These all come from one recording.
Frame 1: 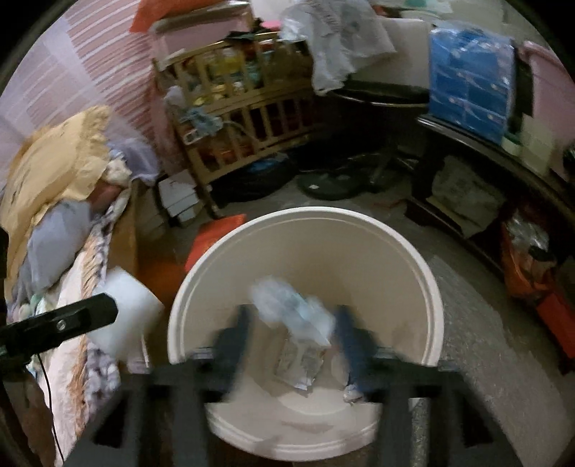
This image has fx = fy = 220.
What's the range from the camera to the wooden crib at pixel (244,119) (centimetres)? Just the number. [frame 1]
84.0
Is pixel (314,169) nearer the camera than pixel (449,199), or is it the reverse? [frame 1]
pixel (449,199)
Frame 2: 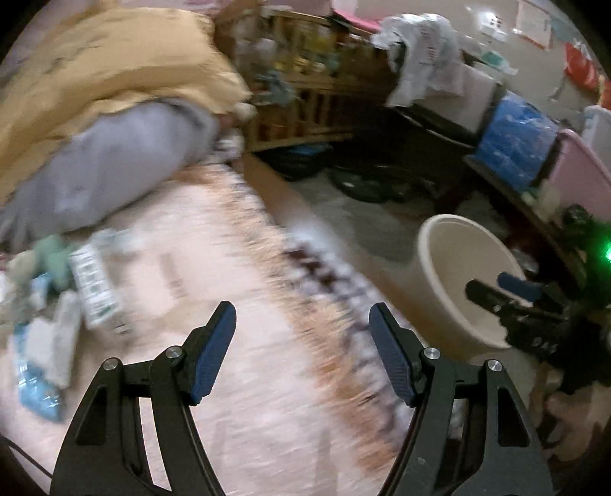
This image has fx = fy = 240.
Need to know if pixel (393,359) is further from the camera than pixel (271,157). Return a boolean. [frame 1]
false
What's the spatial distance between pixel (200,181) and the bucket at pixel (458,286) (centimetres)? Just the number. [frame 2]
54.5
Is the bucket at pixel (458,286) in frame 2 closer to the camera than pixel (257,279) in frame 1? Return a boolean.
false
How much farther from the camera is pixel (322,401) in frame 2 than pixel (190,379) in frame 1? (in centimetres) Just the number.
9.5
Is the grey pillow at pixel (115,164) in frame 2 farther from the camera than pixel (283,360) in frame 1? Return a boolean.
false
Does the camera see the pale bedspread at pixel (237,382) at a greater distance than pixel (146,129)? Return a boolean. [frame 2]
false
